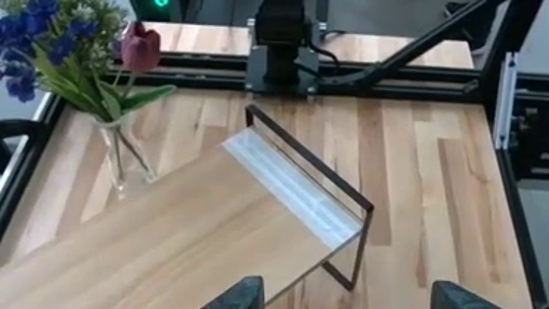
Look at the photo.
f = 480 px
Prompt: If a level laser beam moves upward across the image from its bottom, which of the dark red bloom at 142,39 or the vase at 136,173 does it cross first?
Response: the vase

Prompt: Someone directly in front of the camera, looking back at it, wants to face the dark red bloom at 142,39. Should they turn left or right?
Response: right

